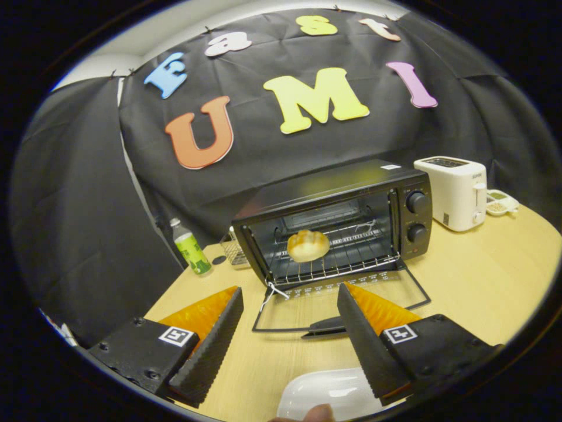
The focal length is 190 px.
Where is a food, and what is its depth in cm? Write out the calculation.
Pixel: (308, 245)
Opposite edges: (287, 246), (329, 246)
Span in the image = 329 - 287 = 42 px
Real span ≈ 7.3 cm
Depth = focal length · real span / span in the image = 190 · 7.3 / 42 = 33.0 cm
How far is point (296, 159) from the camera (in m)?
0.637
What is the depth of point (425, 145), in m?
0.570
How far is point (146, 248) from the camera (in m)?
0.673
